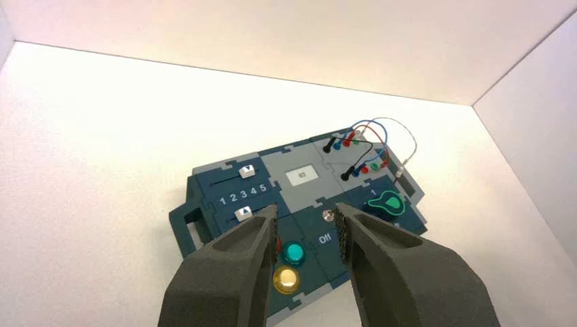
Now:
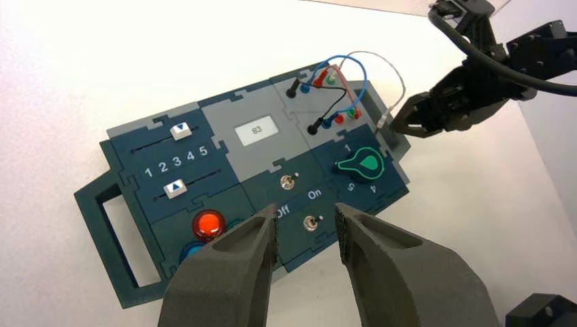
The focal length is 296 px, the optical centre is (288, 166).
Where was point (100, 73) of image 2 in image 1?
[175, 132]
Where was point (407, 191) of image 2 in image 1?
[425, 229]
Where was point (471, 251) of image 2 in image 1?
[490, 296]
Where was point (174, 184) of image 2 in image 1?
[244, 209]
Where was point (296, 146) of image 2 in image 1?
[333, 189]
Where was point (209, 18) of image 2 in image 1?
[256, 96]
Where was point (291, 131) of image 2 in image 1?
[328, 177]
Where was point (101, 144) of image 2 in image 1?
[188, 178]
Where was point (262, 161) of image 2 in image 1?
[307, 198]
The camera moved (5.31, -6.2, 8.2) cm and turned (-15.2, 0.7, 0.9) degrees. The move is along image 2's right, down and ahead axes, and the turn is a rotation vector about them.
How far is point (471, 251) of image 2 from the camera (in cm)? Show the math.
Same point in image 1: (490, 296)
Lens distortion: small
Without the rotation = (490, 296) rotated by (15.2, -0.7, -0.9) degrees = (472, 207)
Disparity in y = 207 − 251 = -44 px
Pixels from centre = 207 − 166 = 41 px
Depth = (focal length × move down − pixels from centre × move ahead) ÷ disparity = (296 × (-6.2) − 41 × 8.2) ÷ (-44) = (-1835.2 − 336.2) ÷ (-44) = -2171.4 ÷ (-44) = 49.4 cm
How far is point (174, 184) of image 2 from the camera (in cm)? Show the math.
Same point in image 1: (244, 209)
Lens distortion: small
Without the rotation = (244, 209) rotated by (15.2, -0.7, -0.9) degrees = (240, 131)
Disparity in x = 240 − 174 = 66 px
Pixels from centre = 240 − 288 = -48 px
Depth = (focal length × move right − pixels from centre × move ahead) ÷ disparity = (296 × 5.31 − (-48) × 8.2) ÷ 66 = (1571.76 − (-393.6)) ÷ 66 = 1965.36 ÷ 66 = 29.8 cm
